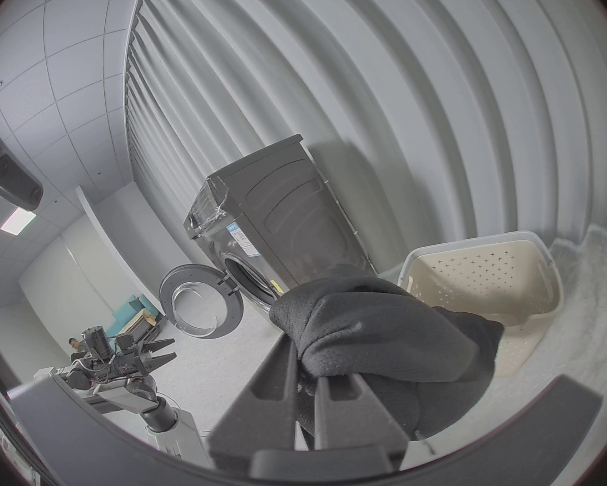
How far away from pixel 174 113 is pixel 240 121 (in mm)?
759

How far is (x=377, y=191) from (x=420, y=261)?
1.184ft

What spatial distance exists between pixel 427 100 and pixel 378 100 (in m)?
0.194

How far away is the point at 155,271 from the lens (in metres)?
3.411

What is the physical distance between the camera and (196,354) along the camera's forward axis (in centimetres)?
135.5

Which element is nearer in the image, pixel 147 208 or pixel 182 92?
pixel 182 92

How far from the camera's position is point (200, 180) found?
1.420 meters

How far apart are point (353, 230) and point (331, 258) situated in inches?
7.63

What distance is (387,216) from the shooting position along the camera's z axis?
31.55 inches

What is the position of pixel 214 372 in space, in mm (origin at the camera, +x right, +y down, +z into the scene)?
(-609, 904, 1054)

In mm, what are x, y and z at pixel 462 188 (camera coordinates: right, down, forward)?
(603, -198, 547)

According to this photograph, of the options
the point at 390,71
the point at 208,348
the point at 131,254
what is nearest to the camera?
the point at 390,71

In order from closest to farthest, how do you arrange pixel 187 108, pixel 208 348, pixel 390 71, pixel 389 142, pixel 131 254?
pixel 390 71 < pixel 389 142 < pixel 187 108 < pixel 208 348 < pixel 131 254

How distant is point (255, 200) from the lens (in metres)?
0.480

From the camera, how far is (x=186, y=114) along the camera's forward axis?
1016 mm

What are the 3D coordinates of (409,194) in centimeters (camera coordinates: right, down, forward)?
(44.6, -19.8, 69.7)

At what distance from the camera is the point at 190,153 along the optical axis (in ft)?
4.107

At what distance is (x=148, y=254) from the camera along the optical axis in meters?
3.360

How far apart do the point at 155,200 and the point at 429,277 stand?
13.585 ft

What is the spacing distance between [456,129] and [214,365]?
72.52 inches

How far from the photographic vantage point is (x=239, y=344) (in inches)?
47.01

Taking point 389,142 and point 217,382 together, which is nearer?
point 389,142
